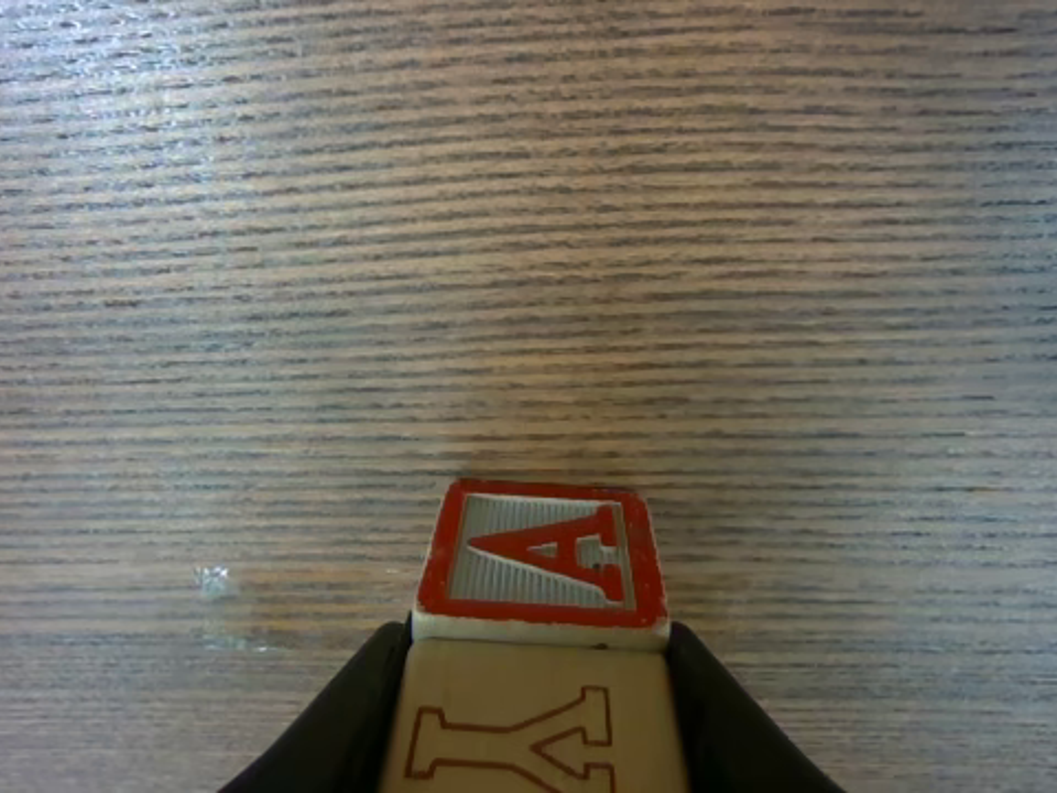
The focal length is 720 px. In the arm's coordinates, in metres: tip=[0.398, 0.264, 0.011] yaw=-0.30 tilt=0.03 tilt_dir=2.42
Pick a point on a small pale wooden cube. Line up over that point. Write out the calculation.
Small pale wooden cube: pixel (542, 728)
Going straight down, the gripper lands at: (538, 556)
Error right in the picture ≈ 0.002 m
Error up in the picture ≈ 0.012 m (as if seen from straight overhead; perspective puts the point's pixel below the landing spot)
Picture right, in the arm's axes = (cos(yaw), sin(yaw)) = (cos(-0.30), sin(-0.30)) = (0.955, -0.296)
Picture up, in the arm's axes = (-sin(yaw), cos(yaw)) = (0.296, 0.955)
Move = error right × picture right + error up × picture up = 0.002 × (0.955, -0.296) + 0.012 × (0.296, 0.955) = (0.005, 0.011) m
New position = tip + move = (0.398, 0.264) + (0.005, 0.011) = (0.403, 0.275) m
Distance to move = √(0.005² + 0.011²) = 0.012 m
Already lined up (within 0.02 m)? 0.012 < 0.02, so yes
